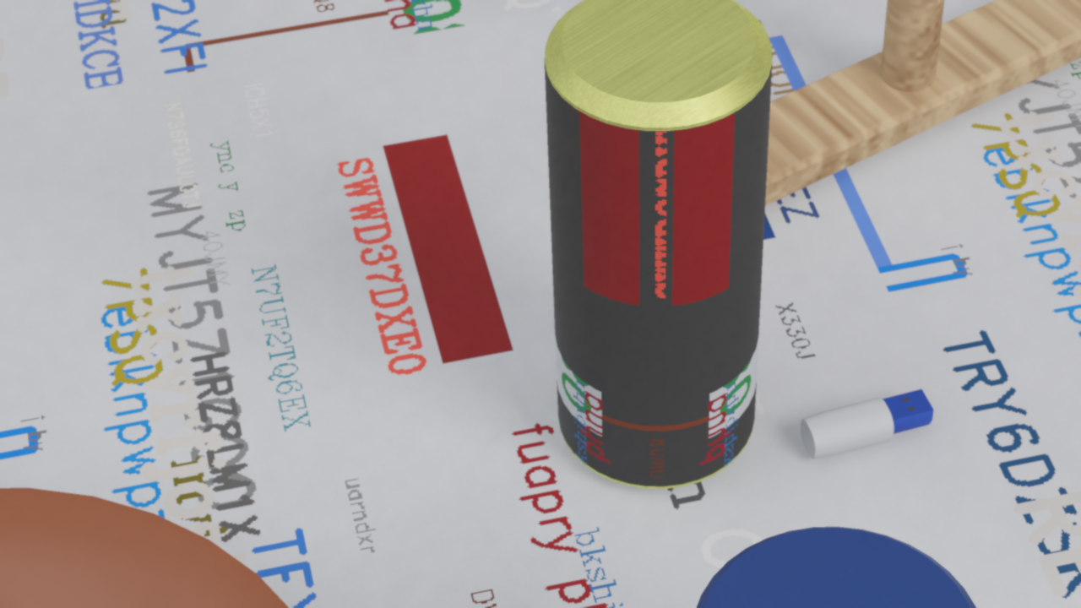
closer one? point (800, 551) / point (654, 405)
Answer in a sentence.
Comparing how far point (800, 551) and point (654, 405) are from the camera, the nearer is point (800, 551).
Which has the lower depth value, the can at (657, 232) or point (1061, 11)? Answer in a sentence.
Looking at the can at (657, 232) and point (1061, 11), the camera sits closer to the can at (657, 232).
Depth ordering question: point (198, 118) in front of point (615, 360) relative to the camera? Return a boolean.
False
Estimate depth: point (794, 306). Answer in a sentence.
The camera sees point (794, 306) at a depth of 26.7 in.
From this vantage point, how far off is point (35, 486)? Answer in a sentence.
Point (35, 486) lies at roughly 25.1 in from the camera.
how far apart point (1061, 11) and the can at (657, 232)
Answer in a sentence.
Point (1061, 11) and the can at (657, 232) sit about 9.6 in from each other.
